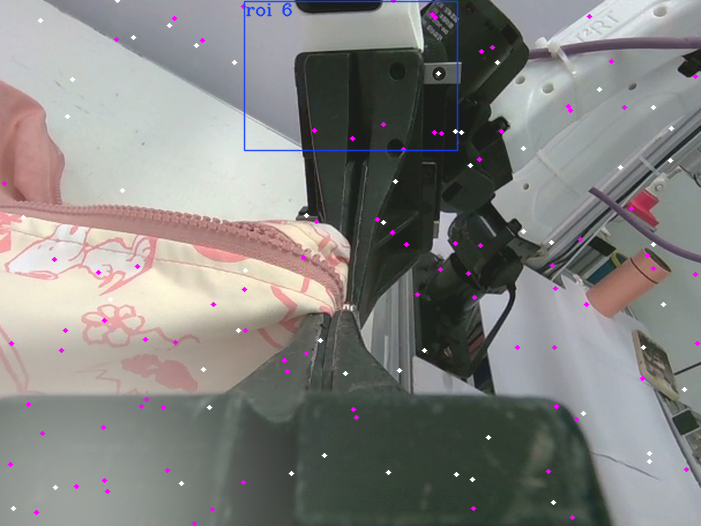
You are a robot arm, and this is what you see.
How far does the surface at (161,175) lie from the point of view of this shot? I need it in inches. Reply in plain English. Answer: I'd say 18.5 inches.
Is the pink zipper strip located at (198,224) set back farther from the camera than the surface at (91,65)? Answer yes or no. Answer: no
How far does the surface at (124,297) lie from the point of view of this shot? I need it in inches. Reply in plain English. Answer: That's 5.1 inches.
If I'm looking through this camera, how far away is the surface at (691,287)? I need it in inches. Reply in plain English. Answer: Estimated at 87.4 inches.
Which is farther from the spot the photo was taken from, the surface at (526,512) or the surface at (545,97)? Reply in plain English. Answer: The surface at (545,97), it's more distant.
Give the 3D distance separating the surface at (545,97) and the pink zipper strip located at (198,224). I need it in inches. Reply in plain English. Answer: Roughly 11.5 inches in a straight line.
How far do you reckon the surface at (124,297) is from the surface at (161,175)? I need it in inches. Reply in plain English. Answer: It comes to 14.9 inches.
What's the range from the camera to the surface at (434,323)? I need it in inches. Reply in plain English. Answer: 20.7 inches.
